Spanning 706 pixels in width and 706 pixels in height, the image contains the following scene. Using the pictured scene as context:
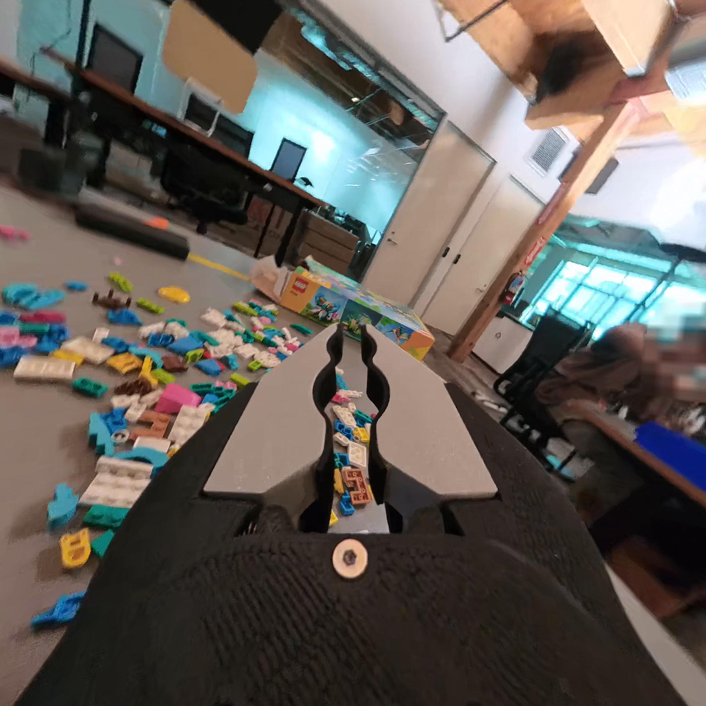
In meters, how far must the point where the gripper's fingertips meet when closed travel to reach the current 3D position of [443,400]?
0.075

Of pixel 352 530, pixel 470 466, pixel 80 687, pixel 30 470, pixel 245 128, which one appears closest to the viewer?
pixel 80 687

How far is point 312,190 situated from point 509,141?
2670mm

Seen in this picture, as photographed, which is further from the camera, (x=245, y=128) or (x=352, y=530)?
(x=245, y=128)

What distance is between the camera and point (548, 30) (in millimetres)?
3127

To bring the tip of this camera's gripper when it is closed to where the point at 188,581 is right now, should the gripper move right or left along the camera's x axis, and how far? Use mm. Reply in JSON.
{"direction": "left", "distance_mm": 26}

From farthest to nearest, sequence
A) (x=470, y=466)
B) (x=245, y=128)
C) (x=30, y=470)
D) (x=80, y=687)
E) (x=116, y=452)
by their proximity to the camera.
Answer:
(x=245, y=128)
(x=116, y=452)
(x=30, y=470)
(x=470, y=466)
(x=80, y=687)

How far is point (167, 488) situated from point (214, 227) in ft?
13.778

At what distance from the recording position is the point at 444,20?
10.102 ft

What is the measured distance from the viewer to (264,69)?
298.4cm

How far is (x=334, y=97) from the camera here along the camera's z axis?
3.244 m

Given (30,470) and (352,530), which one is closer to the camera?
(30,470)

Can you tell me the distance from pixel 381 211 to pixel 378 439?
4349 mm

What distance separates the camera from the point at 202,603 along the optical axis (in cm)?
4.5

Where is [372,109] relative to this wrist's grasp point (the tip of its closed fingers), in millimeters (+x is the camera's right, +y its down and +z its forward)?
(221, -2770, 3226)

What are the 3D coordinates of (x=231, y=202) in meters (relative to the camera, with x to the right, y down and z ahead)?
(-0.950, -1.170, 2.307)

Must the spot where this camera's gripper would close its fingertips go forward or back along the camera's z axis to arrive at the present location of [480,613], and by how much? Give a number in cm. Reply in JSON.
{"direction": "back", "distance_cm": 10.9}

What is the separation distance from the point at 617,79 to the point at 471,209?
5.563 ft

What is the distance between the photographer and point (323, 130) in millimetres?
3345

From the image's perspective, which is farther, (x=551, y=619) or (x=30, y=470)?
(x=30, y=470)

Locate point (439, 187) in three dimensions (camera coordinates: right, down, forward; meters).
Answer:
(1.164, -2.218, 3.966)

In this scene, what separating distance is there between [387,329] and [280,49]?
3974mm

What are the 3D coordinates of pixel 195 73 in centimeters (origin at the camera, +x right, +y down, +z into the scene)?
(-66.3, -117.6, 124.7)

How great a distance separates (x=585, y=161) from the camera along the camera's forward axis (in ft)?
9.483

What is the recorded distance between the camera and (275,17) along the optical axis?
117.9cm

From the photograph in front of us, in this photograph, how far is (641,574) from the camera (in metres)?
1.174

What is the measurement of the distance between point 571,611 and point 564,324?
6.851 feet
